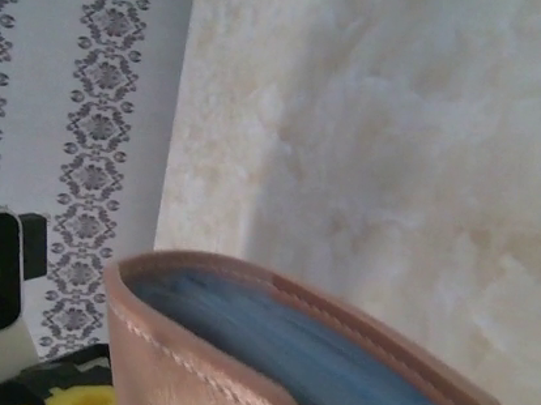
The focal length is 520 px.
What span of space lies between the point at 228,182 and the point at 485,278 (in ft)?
0.882

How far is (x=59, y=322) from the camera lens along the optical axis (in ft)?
2.068

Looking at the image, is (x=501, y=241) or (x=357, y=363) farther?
(x=501, y=241)

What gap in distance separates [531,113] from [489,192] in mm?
30

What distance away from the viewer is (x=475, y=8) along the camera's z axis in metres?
0.204

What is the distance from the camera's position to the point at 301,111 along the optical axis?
32.4 centimetres

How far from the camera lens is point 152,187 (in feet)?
2.152

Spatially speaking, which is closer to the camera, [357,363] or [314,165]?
[357,363]

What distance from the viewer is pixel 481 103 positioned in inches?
7.61

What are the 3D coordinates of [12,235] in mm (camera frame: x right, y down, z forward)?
(-82, 11, 168)

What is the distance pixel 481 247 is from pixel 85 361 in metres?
0.160

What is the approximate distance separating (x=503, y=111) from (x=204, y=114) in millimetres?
350

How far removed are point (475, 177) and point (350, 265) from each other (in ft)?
0.274

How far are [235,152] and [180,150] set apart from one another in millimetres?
154

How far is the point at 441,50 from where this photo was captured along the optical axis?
21.7 cm

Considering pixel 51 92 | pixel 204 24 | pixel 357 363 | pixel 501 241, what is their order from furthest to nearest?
pixel 51 92 > pixel 204 24 > pixel 501 241 > pixel 357 363

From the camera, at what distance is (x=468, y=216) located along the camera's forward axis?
190mm

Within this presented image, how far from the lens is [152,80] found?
2.104 ft

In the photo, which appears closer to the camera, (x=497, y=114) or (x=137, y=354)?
(x=137, y=354)

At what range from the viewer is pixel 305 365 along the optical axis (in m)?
0.080

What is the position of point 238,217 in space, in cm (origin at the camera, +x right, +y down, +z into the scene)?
(-2.4, 1.2, 39.0)

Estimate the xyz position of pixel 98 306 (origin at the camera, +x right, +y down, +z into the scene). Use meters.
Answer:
(-0.215, 0.131, 0.646)

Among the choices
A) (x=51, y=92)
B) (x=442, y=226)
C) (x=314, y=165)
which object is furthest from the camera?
(x=51, y=92)
